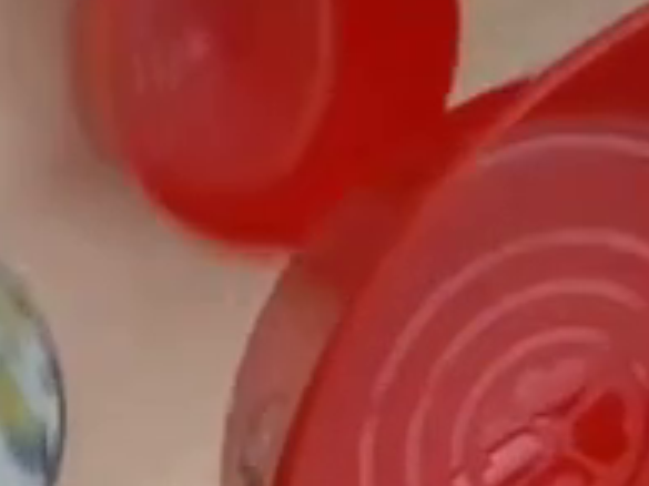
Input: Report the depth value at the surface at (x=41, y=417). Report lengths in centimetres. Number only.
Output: 28
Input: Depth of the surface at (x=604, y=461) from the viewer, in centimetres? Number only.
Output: 15
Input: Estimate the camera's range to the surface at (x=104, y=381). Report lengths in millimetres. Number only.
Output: 347
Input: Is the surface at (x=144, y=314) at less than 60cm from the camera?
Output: Yes
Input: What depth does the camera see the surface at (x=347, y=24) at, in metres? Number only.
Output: 0.37
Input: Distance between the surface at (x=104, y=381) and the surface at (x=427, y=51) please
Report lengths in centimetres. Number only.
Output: 14
